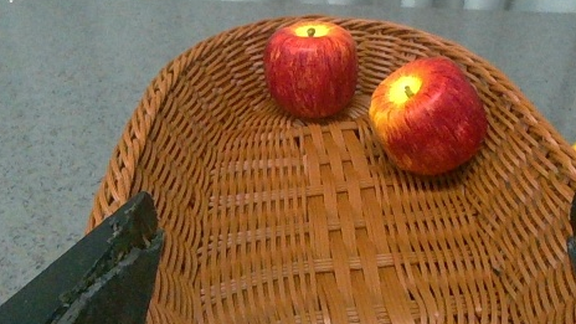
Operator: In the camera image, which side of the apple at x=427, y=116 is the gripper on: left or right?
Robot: left
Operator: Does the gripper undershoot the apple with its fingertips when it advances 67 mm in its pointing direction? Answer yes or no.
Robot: Yes.
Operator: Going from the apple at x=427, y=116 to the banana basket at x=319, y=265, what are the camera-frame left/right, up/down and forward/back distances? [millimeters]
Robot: 62 left, 77 down, 23 back
